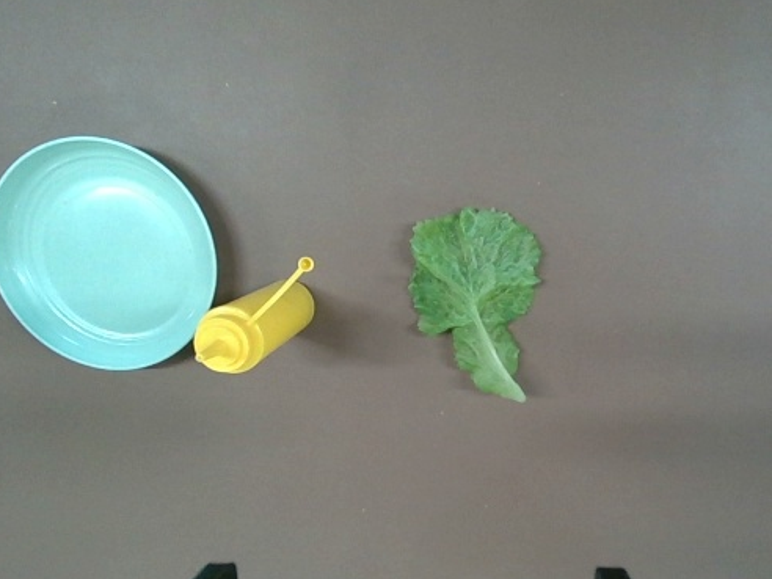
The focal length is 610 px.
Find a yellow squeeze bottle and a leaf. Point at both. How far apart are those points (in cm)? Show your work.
Yellow squeeze bottle: pixel (243, 330), depth: about 40.2 cm
Leaf: pixel (474, 280), depth: about 51.8 cm
Offset in the image plane: about 16.3 cm
Depth offset = 51.8 - 40.2 = 11.6 cm
Distance = sqrt(offset in the image plane^2 + depth offset^2) = sqrt(16.3^2 + 11.6^2) = 20.0 cm
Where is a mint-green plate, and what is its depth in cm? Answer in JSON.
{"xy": [101, 247], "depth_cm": 53.2}
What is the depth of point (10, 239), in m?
0.52
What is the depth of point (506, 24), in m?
0.48
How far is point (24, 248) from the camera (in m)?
0.53
